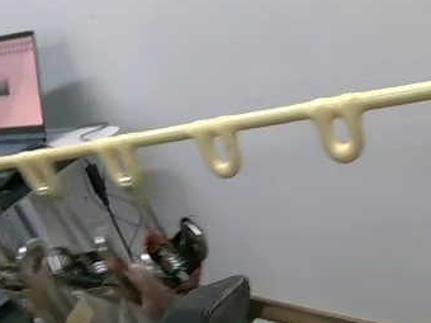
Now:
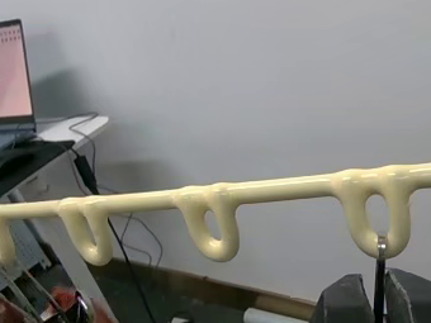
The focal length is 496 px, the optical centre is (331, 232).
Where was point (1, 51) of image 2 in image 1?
[13, 62]
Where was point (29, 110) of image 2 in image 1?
[40, 120]
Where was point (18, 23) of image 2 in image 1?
[30, 34]
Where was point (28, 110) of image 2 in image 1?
[39, 120]
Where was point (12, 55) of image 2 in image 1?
[23, 66]
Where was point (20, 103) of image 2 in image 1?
[31, 113]
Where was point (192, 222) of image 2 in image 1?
moved
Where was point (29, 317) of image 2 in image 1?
moved
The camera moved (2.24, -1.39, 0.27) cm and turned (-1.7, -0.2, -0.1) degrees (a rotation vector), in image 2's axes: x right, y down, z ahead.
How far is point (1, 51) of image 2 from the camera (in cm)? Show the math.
Same point in image 1: (13, 62)
Lens distortion: too large to triangulate
Depth ≈ 106.3 cm
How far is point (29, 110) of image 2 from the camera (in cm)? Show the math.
Same point in image 1: (40, 120)
Lens distortion: too large to triangulate
Depth ≈ 104.4 cm
